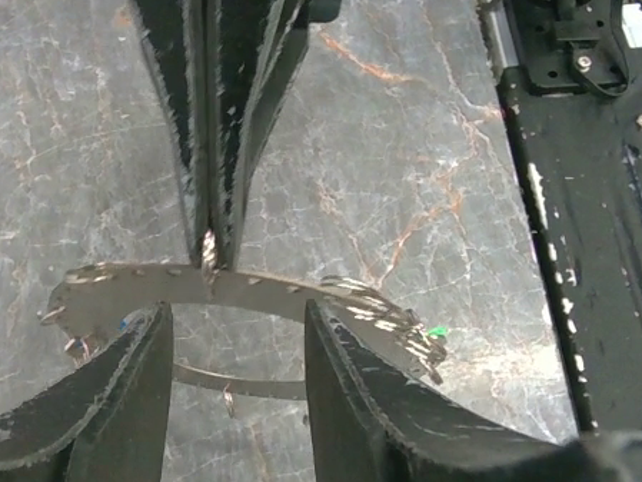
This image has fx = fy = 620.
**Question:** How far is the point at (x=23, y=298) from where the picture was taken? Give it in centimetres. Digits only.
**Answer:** 36.7

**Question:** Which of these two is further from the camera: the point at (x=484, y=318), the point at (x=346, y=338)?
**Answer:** point at (x=484, y=318)

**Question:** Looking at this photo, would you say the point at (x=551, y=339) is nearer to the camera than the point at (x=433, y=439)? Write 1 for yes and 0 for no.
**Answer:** 0

